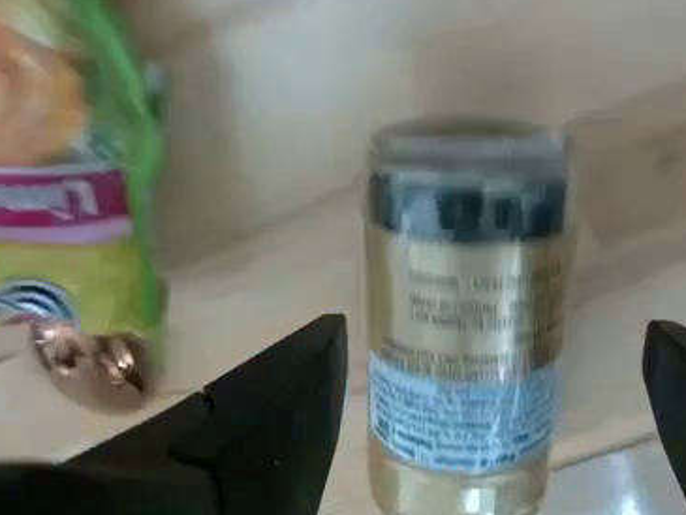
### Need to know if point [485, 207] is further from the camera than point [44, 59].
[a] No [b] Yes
a

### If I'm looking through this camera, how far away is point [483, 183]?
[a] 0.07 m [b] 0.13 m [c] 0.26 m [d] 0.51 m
b

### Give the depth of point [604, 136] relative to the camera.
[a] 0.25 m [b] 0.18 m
b

